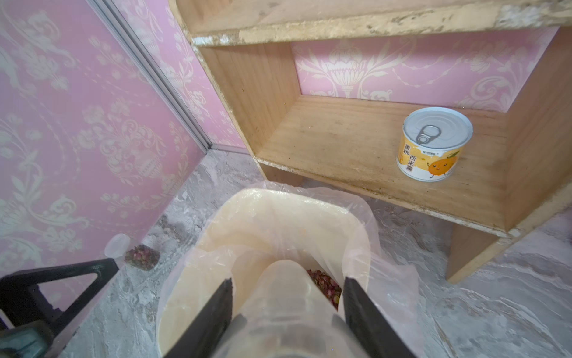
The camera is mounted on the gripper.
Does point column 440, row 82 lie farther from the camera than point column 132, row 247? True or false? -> False
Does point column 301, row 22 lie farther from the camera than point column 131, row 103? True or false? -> False
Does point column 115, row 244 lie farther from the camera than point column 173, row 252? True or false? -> False
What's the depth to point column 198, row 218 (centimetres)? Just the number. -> 64.6
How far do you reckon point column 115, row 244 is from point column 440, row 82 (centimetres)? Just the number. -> 78.8
